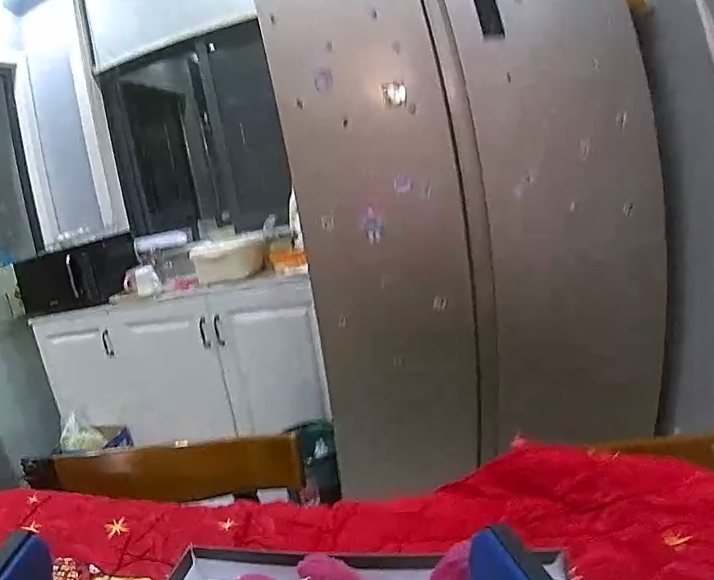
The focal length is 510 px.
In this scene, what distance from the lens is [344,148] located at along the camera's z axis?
3.745ft

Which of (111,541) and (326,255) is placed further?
(326,255)

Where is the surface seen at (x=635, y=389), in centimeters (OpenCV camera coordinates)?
(73.2, 21.6, 114.6)

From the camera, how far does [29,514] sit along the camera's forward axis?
480mm

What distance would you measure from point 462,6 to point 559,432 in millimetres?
1053

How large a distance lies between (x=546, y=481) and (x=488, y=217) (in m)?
0.780

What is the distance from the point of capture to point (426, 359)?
4.040 ft

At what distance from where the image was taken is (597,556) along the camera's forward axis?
0.346 m

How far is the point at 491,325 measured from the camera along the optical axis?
3.897 feet

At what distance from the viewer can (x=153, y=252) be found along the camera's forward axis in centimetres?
196.8

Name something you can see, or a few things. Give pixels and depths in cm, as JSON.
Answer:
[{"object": "red bear-print cloth", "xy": [644, 514], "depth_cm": 37.8}]

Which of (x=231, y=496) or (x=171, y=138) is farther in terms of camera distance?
(x=171, y=138)

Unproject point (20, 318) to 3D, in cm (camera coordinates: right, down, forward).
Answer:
(-153.4, 7.9, 195.4)

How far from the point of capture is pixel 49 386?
6.757 feet

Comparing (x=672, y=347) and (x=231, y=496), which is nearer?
(x=231, y=496)

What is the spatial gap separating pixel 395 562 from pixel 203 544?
8.05 inches

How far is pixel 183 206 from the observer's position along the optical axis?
217.0cm

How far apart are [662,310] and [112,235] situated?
1.977 metres
